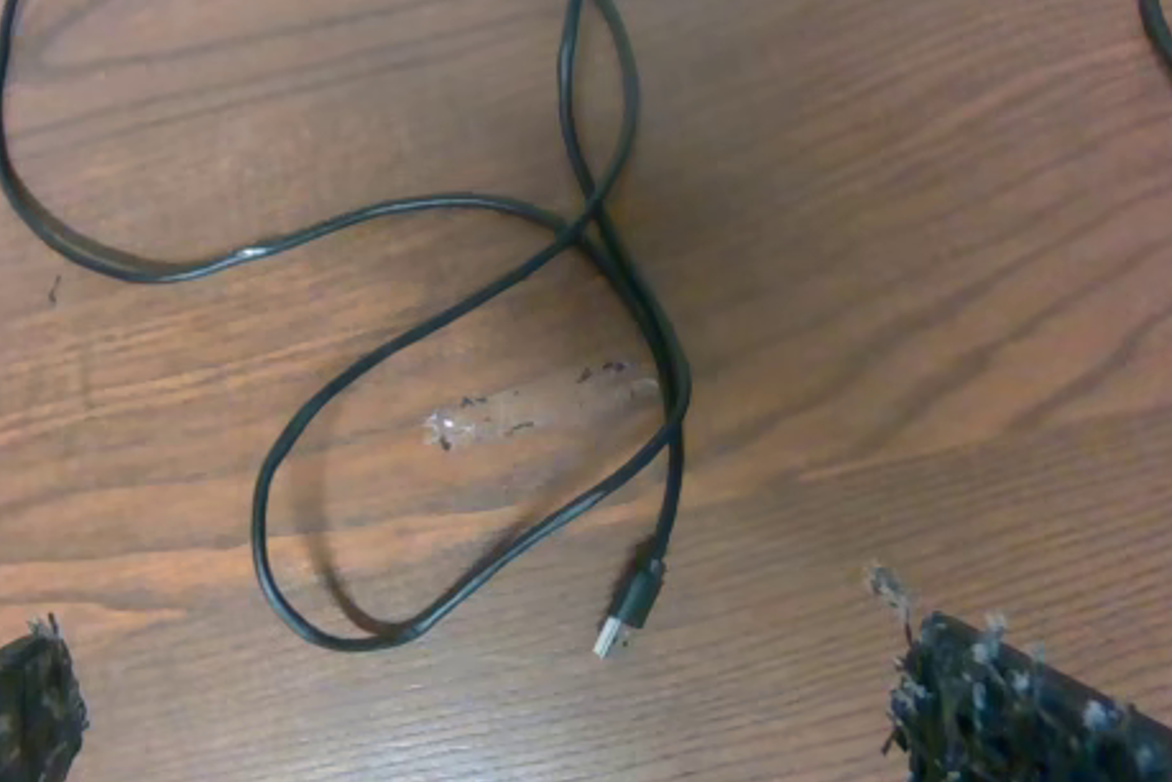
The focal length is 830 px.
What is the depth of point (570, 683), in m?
0.267
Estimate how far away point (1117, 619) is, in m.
0.247
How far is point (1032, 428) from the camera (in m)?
0.263
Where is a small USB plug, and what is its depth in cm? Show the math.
Location: (639, 589)
Opposite edges: (606, 657), (655, 559)
Apparent size = sqrt((655 - 606)^2 + (657 - 559)^2) = 110 px
Real size ≈ 3.5 cm
Depth = focal length * real size / apparent size = 830 * 3.5 / 110 = 26.4 cm
